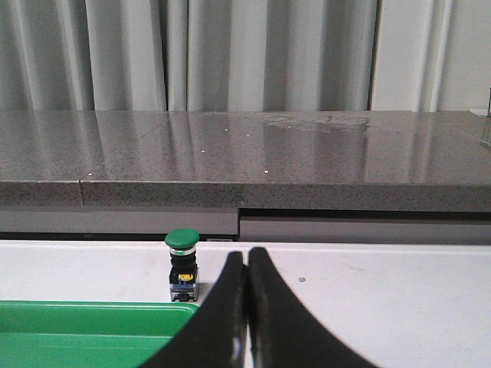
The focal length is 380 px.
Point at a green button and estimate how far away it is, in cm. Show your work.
Location: (181, 238)
Edge pixels: (165, 238), (198, 238)
Size in the image = 198 - 165 = 33 px
Real size ≈ 3.7 cm
Distance from the camera = focal length · real size / size in the image = 380 · 3.7 / 33 = 42.6 cm
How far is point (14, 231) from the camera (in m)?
0.60
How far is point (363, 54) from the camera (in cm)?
105.6
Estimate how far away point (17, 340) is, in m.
0.38
